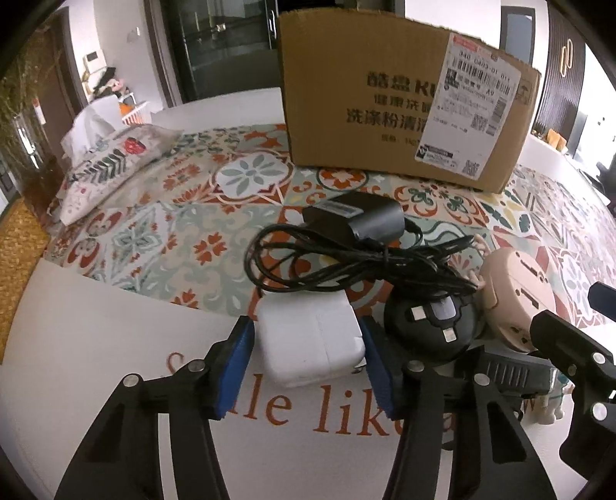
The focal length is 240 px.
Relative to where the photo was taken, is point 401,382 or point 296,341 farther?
point 296,341

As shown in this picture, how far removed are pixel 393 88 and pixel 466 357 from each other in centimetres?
19.2

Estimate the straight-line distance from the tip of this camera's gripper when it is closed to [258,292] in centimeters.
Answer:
3.7

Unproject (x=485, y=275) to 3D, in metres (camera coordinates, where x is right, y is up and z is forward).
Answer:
(0.103, -0.008, 0.107)

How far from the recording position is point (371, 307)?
135 mm

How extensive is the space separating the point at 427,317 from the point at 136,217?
10.66 inches

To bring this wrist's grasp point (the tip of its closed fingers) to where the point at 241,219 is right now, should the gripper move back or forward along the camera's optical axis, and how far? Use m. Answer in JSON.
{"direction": "forward", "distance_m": 0.056}

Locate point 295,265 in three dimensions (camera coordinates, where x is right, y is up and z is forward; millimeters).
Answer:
(-7, -2, 155)

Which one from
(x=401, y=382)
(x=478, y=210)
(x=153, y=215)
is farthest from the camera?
(x=153, y=215)

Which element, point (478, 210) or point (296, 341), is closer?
point (296, 341)

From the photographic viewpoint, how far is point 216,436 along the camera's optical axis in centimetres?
9.4

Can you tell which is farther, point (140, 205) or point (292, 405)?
point (140, 205)

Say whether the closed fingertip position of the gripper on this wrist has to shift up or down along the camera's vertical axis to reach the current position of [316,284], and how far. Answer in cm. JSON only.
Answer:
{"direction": "up", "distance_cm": 2.4}

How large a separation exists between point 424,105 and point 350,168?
3.69 inches

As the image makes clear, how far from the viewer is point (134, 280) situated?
0.157 meters

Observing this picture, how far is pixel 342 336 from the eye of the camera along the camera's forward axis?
0.317 feet

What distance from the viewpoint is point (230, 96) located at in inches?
19.29

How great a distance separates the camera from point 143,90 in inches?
43.52

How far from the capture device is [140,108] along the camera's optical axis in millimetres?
335

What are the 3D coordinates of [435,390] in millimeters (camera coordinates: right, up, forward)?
(41, -41, 59)

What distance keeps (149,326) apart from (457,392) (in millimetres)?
176

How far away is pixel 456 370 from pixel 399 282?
6.6 centimetres

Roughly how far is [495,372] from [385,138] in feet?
0.625

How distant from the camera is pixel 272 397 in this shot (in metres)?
0.108

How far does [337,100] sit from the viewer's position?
6.19 inches

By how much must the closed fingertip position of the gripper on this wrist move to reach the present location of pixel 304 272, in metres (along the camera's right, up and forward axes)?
(0.000, 0.028, 0.022)

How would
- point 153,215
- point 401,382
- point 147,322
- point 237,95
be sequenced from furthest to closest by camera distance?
point 237,95, point 153,215, point 147,322, point 401,382
